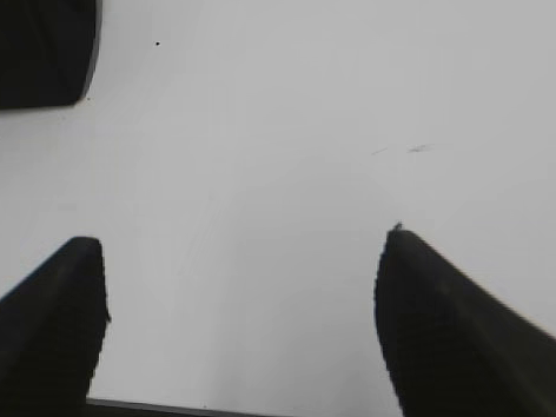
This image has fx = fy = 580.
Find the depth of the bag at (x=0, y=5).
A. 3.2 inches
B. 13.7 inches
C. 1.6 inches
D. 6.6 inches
B.
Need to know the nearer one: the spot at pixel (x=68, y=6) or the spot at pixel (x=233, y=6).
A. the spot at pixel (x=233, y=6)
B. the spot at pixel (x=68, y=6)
B.
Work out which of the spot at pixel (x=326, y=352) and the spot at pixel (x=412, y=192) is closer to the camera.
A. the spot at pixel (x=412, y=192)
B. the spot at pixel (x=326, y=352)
B.
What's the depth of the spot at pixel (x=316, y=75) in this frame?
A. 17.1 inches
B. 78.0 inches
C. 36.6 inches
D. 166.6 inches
A.
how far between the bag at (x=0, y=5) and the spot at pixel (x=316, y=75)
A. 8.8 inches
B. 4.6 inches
A.
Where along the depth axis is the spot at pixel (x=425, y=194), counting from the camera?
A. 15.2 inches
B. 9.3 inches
A.
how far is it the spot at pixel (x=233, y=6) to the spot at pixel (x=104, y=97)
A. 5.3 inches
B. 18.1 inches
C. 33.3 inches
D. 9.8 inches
A.
